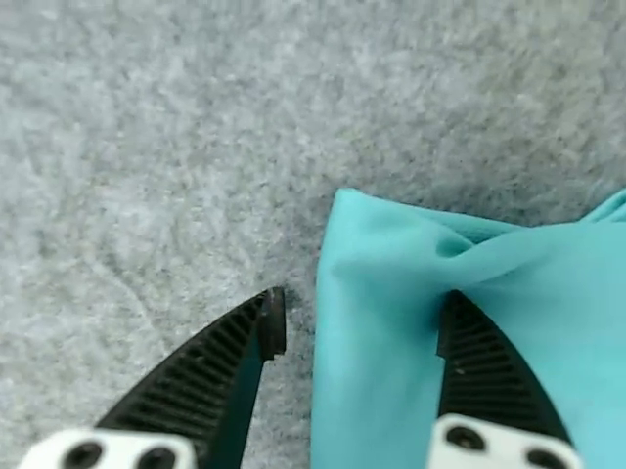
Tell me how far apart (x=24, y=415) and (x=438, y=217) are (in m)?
0.14

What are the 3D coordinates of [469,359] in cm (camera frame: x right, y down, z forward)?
(3.5, 2.7, 9.4)

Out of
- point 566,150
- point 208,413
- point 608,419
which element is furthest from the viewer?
point 608,419

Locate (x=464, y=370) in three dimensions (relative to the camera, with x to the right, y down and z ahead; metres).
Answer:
(0.033, 0.029, 0.091)

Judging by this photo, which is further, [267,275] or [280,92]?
[267,275]

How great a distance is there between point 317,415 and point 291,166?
0.07 m

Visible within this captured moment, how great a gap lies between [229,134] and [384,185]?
0.04 meters

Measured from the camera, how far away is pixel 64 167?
10.7cm

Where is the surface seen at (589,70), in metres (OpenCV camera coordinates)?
(0.063, -0.035, 0.097)

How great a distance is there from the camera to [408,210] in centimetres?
10.6

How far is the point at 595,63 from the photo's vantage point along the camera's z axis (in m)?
0.10

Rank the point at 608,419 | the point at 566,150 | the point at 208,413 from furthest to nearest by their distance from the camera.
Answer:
the point at 608,419 → the point at 566,150 → the point at 208,413

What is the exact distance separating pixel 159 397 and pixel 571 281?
9.8 centimetres

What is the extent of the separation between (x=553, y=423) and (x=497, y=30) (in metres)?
0.08

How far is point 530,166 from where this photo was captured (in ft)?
0.35

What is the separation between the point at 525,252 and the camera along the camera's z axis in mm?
106

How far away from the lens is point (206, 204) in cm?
11.0

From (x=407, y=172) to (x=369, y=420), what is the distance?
0.07 m

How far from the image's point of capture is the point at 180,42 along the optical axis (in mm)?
95

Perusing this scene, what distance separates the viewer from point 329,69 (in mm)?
97

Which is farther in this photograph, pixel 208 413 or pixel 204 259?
pixel 204 259

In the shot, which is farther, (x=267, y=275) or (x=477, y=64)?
(x=267, y=275)

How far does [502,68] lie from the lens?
0.10m
